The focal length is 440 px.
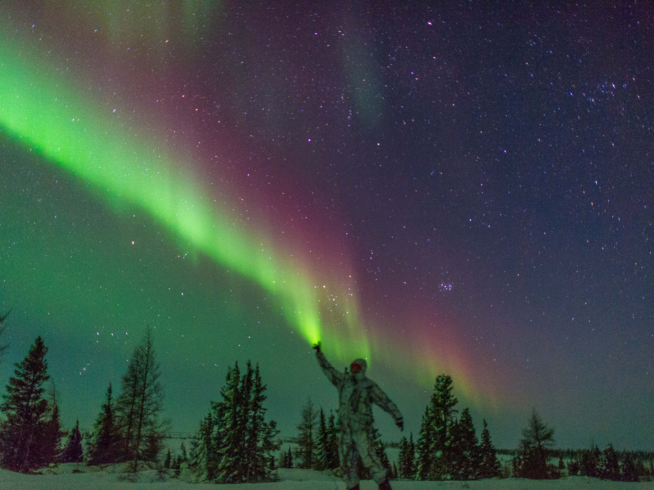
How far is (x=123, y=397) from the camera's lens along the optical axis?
3277 cm

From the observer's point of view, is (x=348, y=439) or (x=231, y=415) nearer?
(x=348, y=439)

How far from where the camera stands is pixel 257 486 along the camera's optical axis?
12.3 meters

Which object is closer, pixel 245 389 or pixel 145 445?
pixel 145 445

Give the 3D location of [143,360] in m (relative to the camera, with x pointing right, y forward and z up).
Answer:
(-13.52, 32.99, -8.57)

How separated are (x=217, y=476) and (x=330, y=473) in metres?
9.55

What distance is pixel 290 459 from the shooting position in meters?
73.2

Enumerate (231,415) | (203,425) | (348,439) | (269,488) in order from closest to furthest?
(348,439) → (269,488) → (231,415) → (203,425)

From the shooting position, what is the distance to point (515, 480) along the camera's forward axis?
14.7 meters

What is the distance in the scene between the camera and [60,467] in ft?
124

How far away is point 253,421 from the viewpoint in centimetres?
3942

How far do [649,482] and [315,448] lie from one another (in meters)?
41.6

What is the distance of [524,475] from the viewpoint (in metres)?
26.9

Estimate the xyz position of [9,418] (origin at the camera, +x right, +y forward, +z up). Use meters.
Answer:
(-23.06, 32.85, -12.77)

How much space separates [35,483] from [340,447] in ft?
24.1

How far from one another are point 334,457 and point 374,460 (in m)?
41.9

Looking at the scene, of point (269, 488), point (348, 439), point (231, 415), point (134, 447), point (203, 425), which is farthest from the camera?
point (203, 425)

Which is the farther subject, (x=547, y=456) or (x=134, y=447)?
(x=547, y=456)

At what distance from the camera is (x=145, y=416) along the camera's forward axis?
32.5 metres

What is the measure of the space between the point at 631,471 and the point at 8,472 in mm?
37594

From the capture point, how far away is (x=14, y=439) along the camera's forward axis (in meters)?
32.5

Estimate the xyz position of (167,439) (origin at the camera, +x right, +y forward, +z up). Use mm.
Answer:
(-13474, 37880, -16624)

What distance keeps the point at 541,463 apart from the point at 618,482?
96.1 feet
